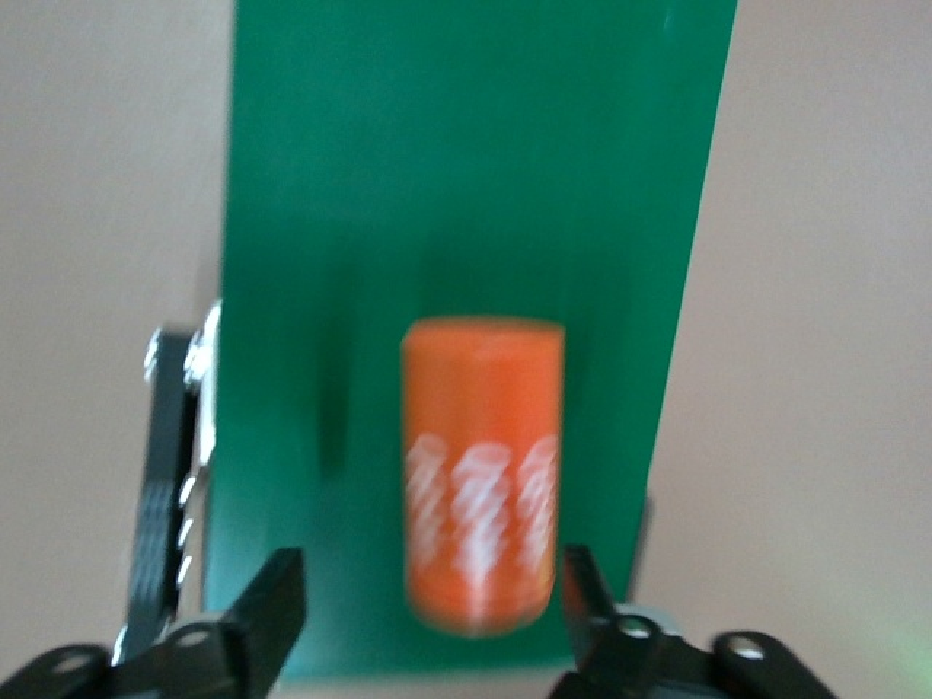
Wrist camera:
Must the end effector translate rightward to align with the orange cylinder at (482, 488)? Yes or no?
yes

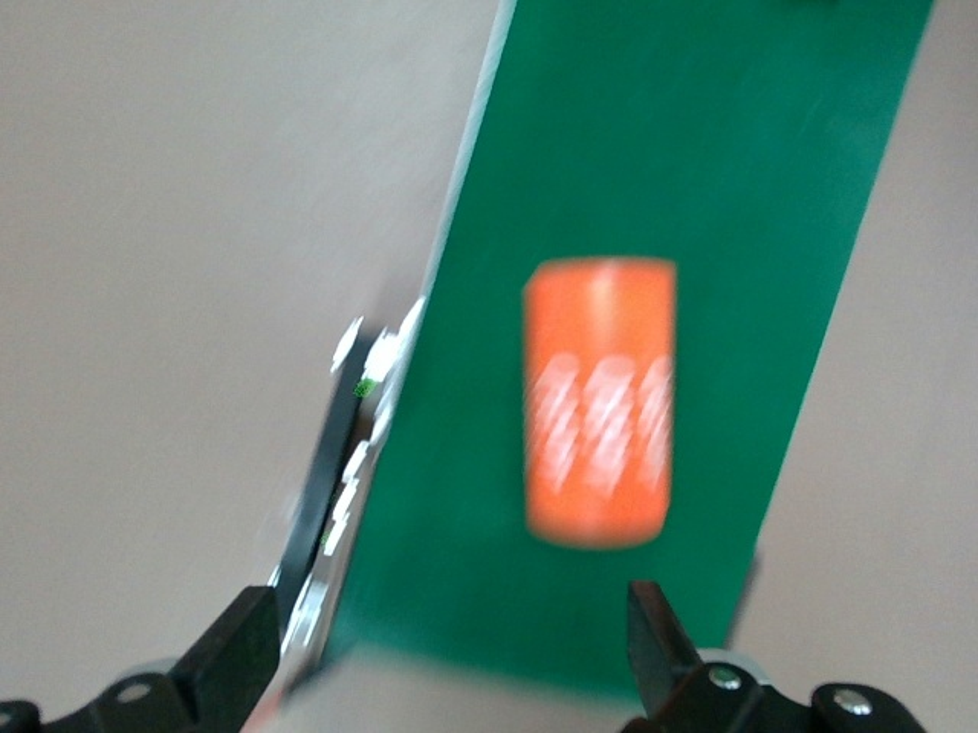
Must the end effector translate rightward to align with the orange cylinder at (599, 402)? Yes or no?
yes

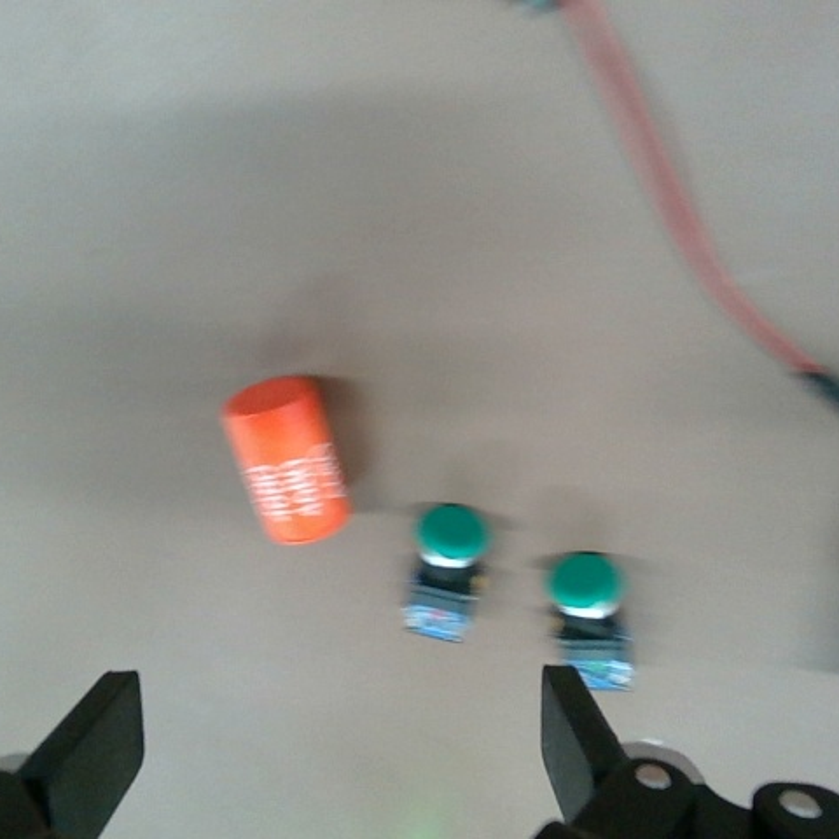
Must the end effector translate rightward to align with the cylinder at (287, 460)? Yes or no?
no

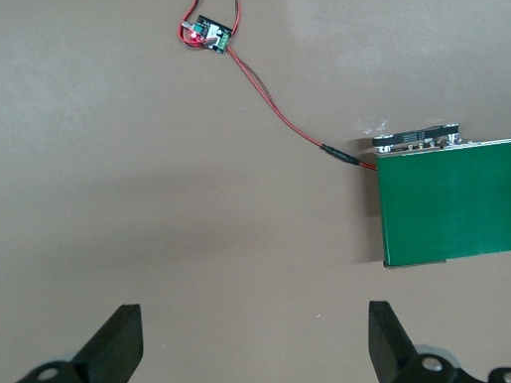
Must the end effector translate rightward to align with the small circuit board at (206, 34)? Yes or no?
no

